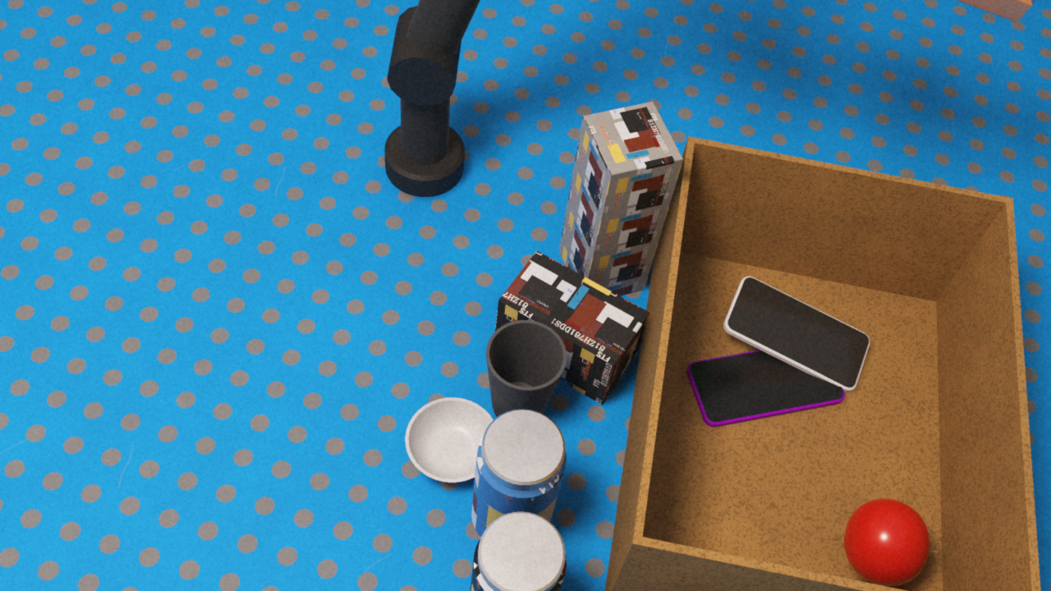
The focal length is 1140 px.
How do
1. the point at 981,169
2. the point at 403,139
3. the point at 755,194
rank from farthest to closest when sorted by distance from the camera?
the point at 981,169 → the point at 403,139 → the point at 755,194

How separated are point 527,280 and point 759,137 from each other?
1.251 ft

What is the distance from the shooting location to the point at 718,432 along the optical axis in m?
1.07

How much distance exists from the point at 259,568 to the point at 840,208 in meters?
0.62

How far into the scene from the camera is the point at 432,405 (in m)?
1.04

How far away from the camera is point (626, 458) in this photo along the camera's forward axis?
102.6 centimetres

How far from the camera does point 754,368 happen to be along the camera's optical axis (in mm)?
1106

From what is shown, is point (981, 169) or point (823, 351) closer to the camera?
point (823, 351)

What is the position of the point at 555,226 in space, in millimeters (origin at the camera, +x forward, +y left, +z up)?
(1194, -31, 73)

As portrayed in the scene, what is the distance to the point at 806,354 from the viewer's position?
1.11 m

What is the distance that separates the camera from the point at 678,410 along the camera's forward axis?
3.553 ft

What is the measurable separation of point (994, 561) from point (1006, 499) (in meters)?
0.05

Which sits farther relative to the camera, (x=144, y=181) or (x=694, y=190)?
(x=144, y=181)

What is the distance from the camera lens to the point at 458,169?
1191mm

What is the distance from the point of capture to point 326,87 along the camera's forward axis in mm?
1274

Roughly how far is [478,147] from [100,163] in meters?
0.40

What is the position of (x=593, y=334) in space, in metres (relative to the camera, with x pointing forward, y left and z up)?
(1.034, -0.061, -0.035)
